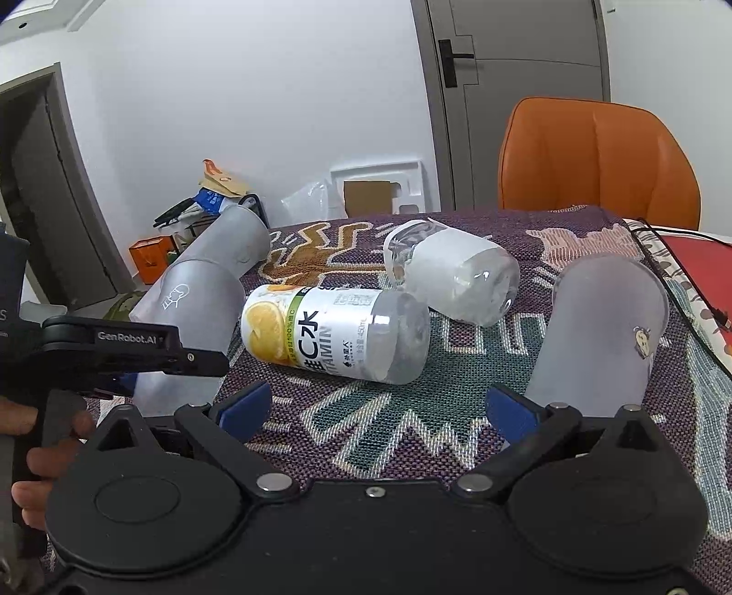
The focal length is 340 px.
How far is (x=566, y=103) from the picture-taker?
1.760ft

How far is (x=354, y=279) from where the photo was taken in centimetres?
34.5

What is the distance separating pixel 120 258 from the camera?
6.979 ft

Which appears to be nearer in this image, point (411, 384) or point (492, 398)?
point (492, 398)

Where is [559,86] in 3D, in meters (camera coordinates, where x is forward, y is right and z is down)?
(1.123, 0.819, -0.962)

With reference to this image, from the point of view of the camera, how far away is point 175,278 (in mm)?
252

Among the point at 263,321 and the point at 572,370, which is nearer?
the point at 572,370

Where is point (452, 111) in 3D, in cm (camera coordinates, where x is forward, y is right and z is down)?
(132.6, 34.3, -85.3)

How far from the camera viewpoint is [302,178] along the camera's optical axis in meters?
1.683

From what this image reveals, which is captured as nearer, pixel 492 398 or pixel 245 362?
pixel 492 398

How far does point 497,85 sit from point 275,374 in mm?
1515

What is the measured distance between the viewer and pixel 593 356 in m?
0.139

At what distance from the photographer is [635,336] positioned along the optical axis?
134mm

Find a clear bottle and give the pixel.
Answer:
(453, 275)

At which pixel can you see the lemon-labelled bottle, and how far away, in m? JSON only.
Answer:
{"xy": [339, 334], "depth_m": 0.204}

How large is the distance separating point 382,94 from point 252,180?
2.796ft

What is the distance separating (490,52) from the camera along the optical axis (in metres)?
1.116

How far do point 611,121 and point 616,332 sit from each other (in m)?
0.661

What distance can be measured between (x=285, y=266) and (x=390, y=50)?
1369 millimetres
